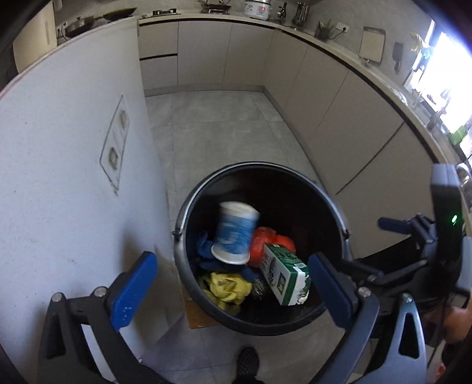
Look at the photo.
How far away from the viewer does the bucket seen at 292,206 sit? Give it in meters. 0.30
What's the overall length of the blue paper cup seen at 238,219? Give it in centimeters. 10
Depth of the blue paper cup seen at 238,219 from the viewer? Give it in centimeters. 29
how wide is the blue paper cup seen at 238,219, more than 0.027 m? yep
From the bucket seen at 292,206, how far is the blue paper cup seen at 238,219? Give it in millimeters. 98
